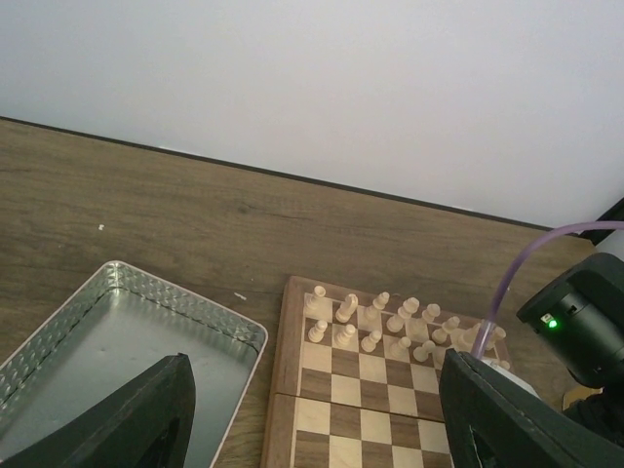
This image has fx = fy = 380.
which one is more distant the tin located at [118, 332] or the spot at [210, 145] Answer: spot at [210, 145]
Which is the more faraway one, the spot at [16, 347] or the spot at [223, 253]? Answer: spot at [223, 253]
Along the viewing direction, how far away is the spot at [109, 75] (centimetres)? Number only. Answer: 50.9
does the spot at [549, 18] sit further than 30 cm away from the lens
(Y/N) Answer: Y.
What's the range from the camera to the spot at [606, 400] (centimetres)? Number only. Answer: 24.5
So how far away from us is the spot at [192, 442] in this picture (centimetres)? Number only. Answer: 32.3
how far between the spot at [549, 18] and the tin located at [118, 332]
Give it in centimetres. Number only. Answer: 64.9
